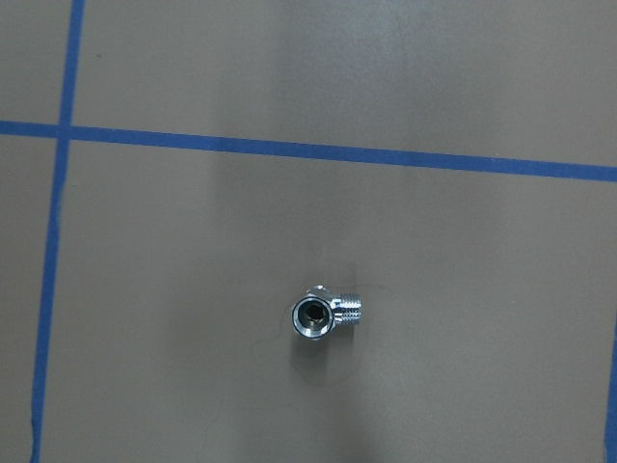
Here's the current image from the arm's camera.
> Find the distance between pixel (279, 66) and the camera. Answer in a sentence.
It's roughly 31.4 cm from the lens.
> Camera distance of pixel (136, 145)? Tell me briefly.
Somewhere near 32.3 cm.
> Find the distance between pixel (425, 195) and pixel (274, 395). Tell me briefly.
Estimated: 17.7 cm.
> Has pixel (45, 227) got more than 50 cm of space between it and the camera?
No.
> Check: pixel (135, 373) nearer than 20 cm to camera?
No.
